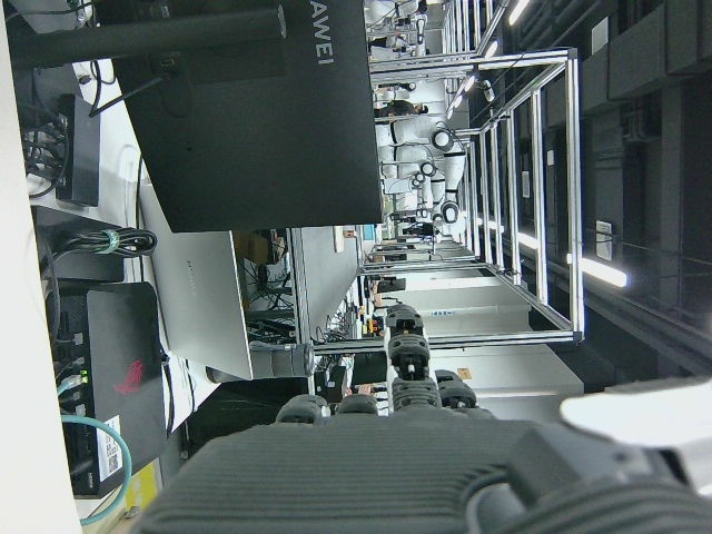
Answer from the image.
Q: Point to a black monitor, then give the depth in centimeters.
A: 257,99, 64.0 centimetres
Q: Range to the point at 297,112?
A: 64.3 centimetres
